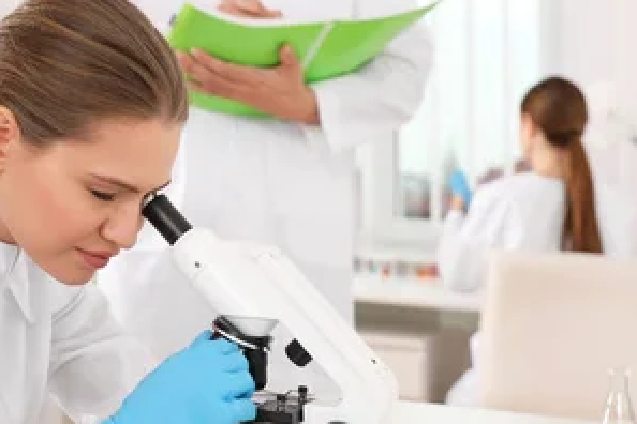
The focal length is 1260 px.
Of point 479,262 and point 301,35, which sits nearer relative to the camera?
point 301,35

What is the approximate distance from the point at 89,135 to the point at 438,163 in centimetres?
280

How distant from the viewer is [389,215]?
404 centimetres

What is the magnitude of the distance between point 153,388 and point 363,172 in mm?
2976

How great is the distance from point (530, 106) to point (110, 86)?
7.28 ft

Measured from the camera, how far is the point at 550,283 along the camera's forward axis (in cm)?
213

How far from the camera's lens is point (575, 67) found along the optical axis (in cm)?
369

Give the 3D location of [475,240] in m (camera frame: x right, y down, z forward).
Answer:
(0.39, 0.07, 3.23)

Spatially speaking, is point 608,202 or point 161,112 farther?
point 608,202

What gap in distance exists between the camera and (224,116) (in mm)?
2052

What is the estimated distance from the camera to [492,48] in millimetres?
3778

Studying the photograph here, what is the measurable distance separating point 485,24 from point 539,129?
0.71 metres

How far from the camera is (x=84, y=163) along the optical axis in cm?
111

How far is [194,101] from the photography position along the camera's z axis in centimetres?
201

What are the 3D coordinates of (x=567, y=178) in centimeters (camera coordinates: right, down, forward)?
(60, -8, 312)

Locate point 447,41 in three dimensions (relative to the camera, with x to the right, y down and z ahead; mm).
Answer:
(382, -510, 3824)

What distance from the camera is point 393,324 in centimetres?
381

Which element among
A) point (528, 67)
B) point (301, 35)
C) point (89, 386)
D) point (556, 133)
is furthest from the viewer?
point (528, 67)

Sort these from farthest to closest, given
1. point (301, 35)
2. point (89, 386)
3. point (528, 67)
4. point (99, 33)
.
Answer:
point (528, 67) > point (301, 35) > point (89, 386) > point (99, 33)

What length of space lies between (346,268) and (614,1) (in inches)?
71.9

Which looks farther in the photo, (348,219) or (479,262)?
(479,262)

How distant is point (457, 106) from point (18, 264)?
2.73 meters

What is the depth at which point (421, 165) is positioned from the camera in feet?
12.9
